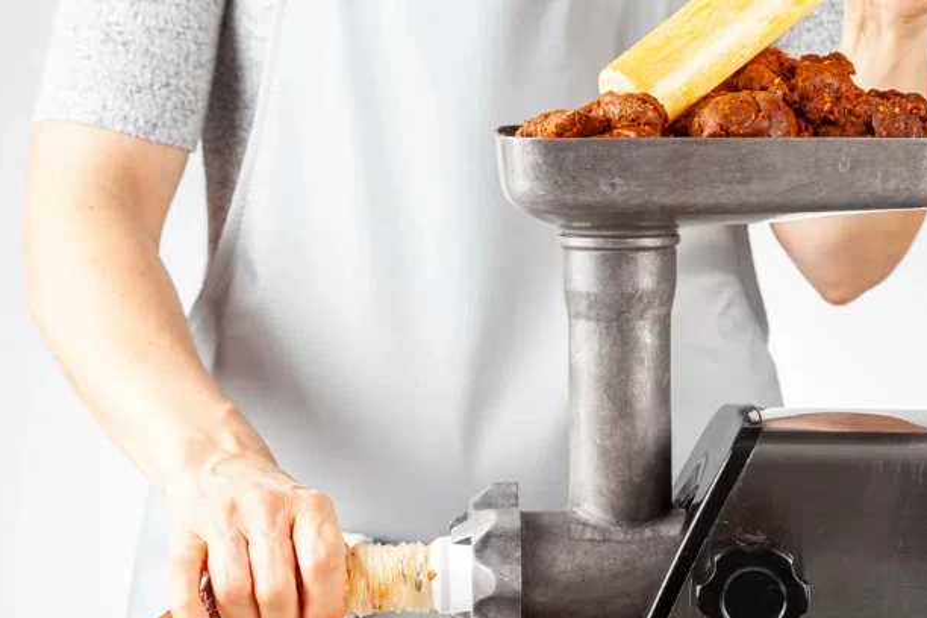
Could you estimate how far the grinder neck tube is from the camera? Give it in cm. Answer in JSON.
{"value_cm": 114.4}
Estimate how far from the lens the white plastic nozzle at (452, 576) is. Give it in cm. Answer in JSON.
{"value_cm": 114.8}
depth of the surface at (602, 365)
Give it in cm. Answer in JSON.
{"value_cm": 114.4}
How much distance separates the camera from the sausage stuffing nozzle at (397, 579)? Give it in cm. Answer in JSON.
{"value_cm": 115.4}
